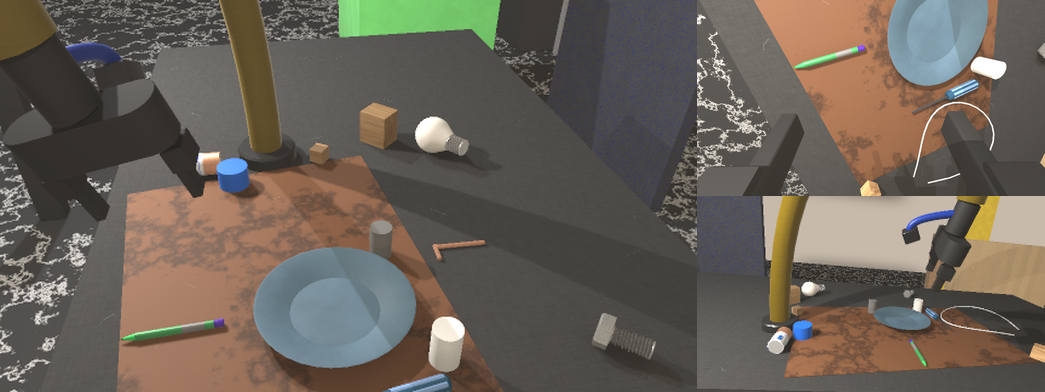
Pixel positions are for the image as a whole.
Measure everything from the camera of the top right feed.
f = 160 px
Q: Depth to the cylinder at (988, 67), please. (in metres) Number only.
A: 0.284
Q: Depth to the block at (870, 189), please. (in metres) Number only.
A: 0.356
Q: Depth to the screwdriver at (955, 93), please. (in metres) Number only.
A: 0.314
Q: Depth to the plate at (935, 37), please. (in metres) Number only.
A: 0.269
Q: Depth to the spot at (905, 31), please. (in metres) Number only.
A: 0.250
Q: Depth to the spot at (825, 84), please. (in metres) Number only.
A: 0.256
